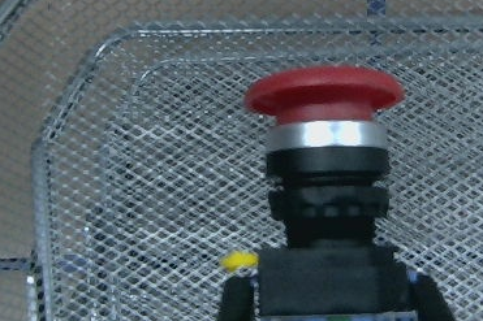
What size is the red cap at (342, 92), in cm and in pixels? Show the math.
Physical span ≈ 4.5 cm
Endpoints: (245, 97), (402, 90)
Span in the image = √((402 − 245)² + (97 − 90)²) = 157 px
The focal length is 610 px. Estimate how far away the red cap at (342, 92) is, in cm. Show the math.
Distance from the camera = focal length × physical span ÷ span in the image = 610 × 4.5 ÷ 157 = 17.5 cm
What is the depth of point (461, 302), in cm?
29.3
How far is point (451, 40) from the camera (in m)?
0.320
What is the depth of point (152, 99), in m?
0.321
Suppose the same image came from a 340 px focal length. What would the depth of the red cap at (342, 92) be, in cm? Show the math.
Distance from the camera = focal length × physical span ÷ span in the image = 340 × 4.5 ÷ 157 = 9.7 cm
